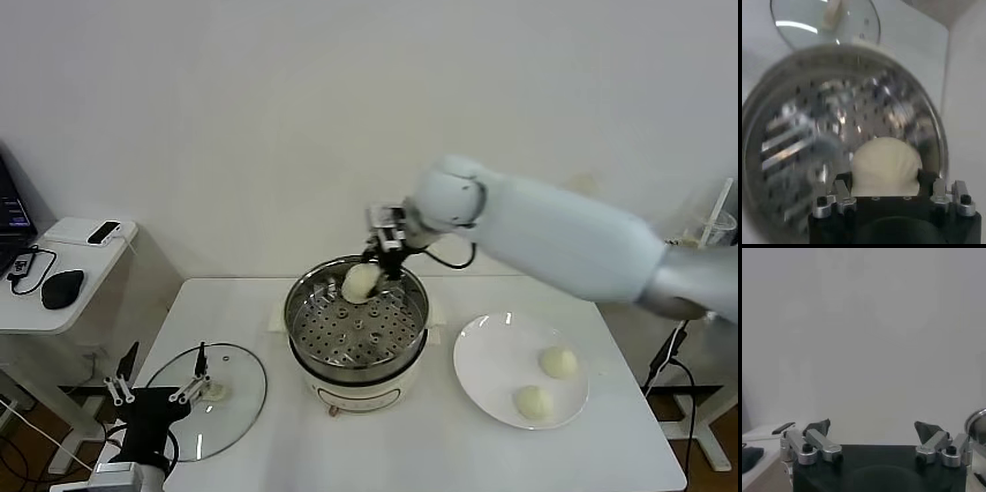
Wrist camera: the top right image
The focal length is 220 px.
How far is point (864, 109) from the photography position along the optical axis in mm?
379

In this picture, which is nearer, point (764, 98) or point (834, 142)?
point (764, 98)

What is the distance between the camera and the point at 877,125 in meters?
0.38

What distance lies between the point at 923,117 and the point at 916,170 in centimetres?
16.1

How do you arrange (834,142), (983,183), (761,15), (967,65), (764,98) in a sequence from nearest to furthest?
(764,98)
(834,142)
(983,183)
(761,15)
(967,65)

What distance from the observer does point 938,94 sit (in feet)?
2.15

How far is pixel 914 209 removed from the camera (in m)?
0.15

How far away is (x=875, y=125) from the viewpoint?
0.38 metres

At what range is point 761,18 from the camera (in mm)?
518

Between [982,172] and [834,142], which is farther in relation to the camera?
[982,172]

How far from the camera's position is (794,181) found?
31.7cm

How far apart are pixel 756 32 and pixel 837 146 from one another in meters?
0.35

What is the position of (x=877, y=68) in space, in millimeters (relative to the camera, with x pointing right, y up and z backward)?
(21, 85, -351)

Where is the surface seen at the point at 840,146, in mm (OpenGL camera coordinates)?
(-37, -40, -352)

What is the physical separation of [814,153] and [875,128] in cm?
11.0

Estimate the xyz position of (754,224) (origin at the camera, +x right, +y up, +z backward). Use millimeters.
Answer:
(-124, -116, -250)

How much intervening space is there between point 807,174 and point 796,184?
20 millimetres

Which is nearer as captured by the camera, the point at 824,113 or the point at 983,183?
the point at 824,113

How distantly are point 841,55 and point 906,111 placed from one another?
5.74 inches

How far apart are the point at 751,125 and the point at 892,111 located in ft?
0.73

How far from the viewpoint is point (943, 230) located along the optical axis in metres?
0.14

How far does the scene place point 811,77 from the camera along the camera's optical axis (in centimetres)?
35.9

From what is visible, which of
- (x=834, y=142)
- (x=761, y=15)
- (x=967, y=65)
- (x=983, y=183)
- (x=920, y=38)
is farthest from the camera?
(x=920, y=38)
